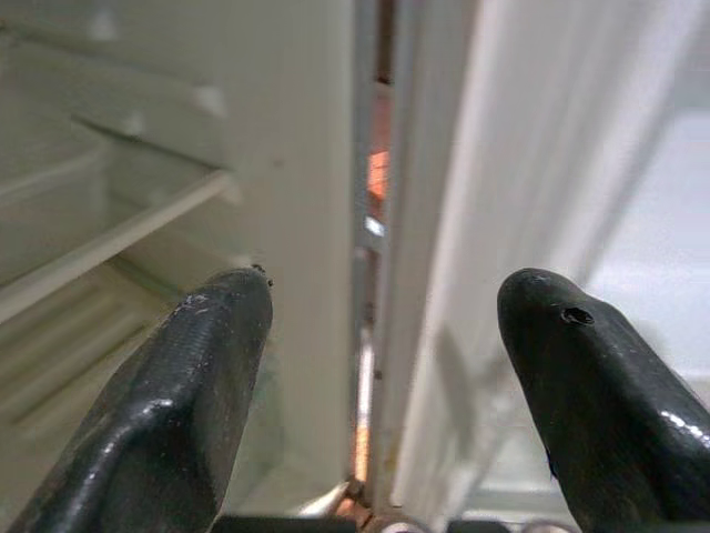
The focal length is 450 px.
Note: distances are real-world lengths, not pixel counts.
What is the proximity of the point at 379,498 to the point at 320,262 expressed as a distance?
0.348 meters

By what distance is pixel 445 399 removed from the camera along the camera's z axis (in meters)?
0.362

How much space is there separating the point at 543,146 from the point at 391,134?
7.1 centimetres

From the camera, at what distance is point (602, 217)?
0.221 metres

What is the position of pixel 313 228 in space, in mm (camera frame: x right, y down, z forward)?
(-27, -25, 294)

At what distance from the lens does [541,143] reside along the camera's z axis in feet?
0.659

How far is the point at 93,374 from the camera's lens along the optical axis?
0.366 meters

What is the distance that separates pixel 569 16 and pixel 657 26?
31mm

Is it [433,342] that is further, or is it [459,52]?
[433,342]

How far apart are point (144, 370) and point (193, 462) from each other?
0.015 meters

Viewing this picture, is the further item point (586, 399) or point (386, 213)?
point (386, 213)

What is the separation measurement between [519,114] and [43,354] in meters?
0.402

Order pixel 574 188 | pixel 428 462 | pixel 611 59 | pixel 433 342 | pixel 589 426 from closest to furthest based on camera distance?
pixel 589 426 → pixel 611 59 → pixel 574 188 → pixel 433 342 → pixel 428 462

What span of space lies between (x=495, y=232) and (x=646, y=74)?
0.096 metres

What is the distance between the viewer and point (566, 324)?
0.243ft

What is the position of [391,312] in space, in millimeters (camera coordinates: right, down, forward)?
(24, 31, 304)

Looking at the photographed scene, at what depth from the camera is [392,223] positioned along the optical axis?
25.5 cm

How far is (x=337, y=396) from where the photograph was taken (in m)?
0.416

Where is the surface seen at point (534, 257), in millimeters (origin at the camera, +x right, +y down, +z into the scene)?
(97, -5, 243)

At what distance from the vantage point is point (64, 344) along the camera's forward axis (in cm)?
38.3

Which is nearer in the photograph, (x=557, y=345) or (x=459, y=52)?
(x=557, y=345)

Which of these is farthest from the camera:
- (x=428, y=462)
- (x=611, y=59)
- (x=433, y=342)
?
(x=428, y=462)

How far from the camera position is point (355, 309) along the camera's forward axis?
0.332m
